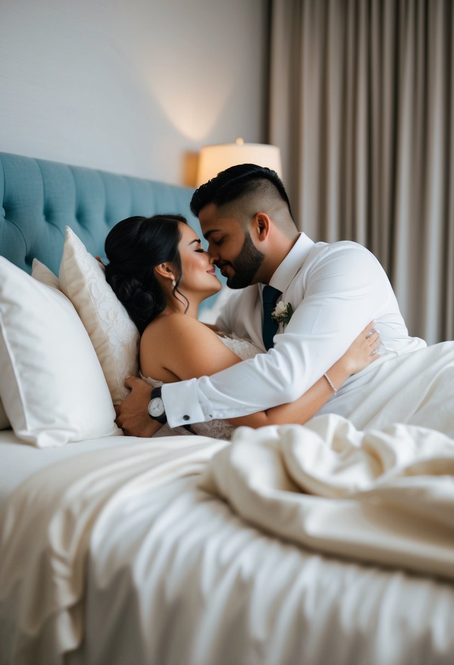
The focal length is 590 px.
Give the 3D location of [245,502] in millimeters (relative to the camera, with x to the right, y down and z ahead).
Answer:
(30, 270, 929)

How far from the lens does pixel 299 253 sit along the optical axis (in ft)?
6.93

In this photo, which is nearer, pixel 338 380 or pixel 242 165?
pixel 338 380

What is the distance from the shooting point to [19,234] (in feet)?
6.43

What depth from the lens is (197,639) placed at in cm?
79

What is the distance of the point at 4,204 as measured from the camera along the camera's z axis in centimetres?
195

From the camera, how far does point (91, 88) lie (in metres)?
2.60

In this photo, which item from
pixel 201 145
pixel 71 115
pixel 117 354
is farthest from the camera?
pixel 201 145

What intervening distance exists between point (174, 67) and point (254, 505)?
112 inches

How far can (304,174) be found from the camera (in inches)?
155

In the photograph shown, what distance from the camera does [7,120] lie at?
221 centimetres

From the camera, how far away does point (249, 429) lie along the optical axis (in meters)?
1.12

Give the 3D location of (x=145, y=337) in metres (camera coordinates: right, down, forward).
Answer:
(-0.25, 0.01, 1.76)

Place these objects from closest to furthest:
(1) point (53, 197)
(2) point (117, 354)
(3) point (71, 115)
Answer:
(2) point (117, 354), (1) point (53, 197), (3) point (71, 115)

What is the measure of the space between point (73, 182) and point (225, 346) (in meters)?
0.97

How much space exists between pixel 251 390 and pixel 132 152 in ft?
5.76

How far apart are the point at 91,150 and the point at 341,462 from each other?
2063 millimetres

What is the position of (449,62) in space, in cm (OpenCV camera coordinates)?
(135, -165, 356)

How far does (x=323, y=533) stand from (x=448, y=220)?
125 inches

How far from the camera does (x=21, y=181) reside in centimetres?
198

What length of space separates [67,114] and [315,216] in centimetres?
200

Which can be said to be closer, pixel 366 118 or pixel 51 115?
pixel 51 115

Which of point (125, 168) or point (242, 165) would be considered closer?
point (242, 165)
